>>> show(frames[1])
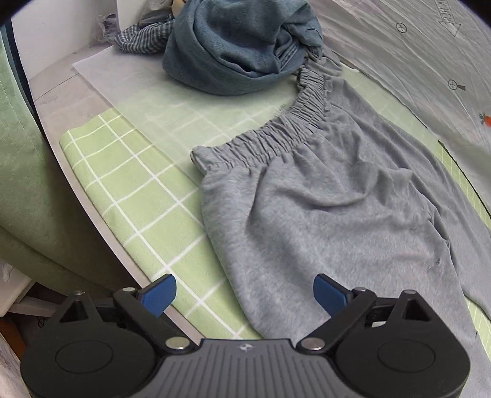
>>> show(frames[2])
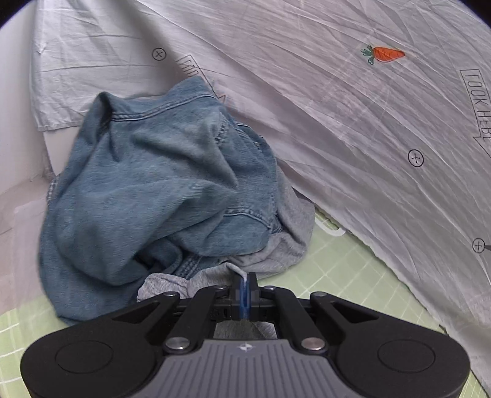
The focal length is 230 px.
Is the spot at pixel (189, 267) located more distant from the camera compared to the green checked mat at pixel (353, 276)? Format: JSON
{"result": false}

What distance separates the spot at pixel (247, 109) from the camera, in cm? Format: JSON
{"result_cm": 39}

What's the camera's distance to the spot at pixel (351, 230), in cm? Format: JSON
{"result_cm": 40}

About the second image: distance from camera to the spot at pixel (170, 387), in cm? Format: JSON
{"result_cm": 4}

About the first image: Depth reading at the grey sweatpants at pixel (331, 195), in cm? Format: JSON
{"result_cm": 22}

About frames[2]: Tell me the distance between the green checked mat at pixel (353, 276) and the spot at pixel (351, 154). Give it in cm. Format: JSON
{"result_cm": 21}

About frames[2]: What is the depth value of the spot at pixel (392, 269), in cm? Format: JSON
{"result_cm": 36}

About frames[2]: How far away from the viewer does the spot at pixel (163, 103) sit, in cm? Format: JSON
{"result_cm": 25}

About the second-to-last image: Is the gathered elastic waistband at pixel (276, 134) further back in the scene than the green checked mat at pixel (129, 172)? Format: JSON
{"result": true}

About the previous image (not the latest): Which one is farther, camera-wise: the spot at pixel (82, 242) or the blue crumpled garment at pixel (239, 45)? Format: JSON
{"result": "spot at pixel (82, 242)"}

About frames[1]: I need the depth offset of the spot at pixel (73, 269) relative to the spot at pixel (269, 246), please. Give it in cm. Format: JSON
{"result_cm": 17}

